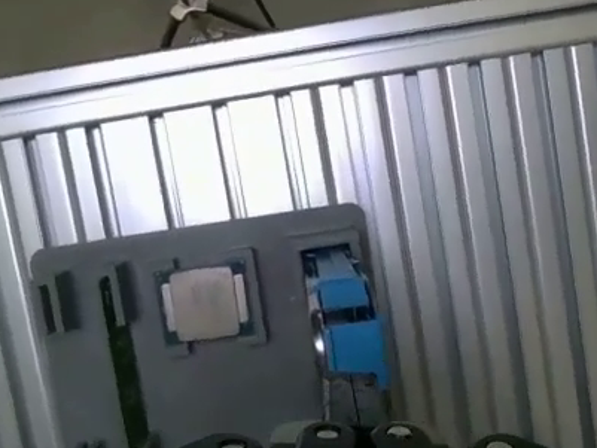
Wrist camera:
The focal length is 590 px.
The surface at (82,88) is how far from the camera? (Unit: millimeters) 359 mm
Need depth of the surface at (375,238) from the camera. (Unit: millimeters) 370 mm
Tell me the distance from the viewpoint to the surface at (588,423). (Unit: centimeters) 37.8 cm
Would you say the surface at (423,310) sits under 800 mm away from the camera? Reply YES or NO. YES
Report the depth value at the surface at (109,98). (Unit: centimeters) 35.9 cm
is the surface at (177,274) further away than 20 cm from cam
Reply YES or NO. YES
